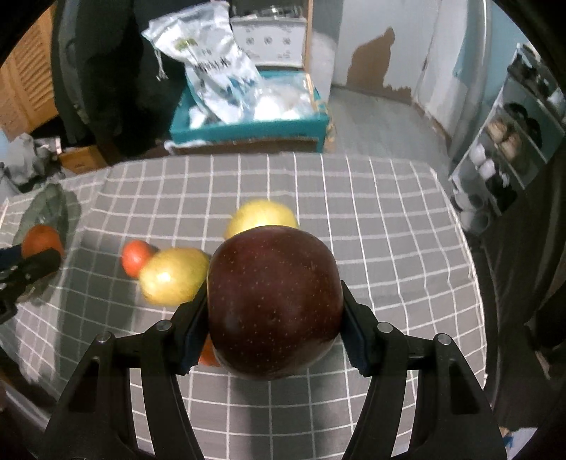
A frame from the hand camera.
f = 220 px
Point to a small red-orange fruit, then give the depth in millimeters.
column 135, row 257, 207 millimeters
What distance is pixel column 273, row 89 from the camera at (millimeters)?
413
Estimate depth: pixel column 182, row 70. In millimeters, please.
430
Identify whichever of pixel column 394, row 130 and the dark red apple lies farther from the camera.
pixel column 394, row 130
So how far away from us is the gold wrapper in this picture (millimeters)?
Not visible.
